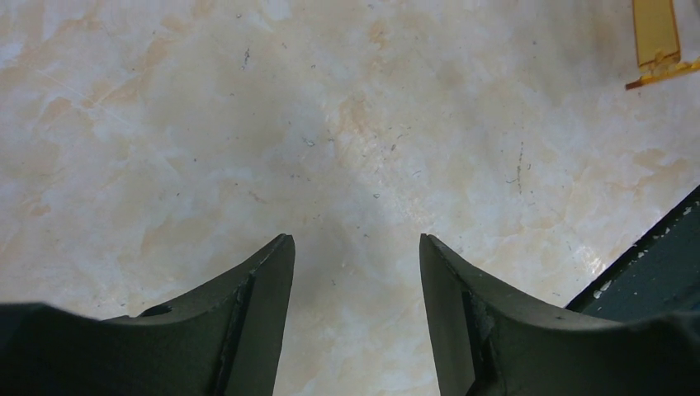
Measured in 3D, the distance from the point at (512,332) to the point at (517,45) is 212mm.
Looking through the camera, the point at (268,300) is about 107mm away.
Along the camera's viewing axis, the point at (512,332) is 61mm out.
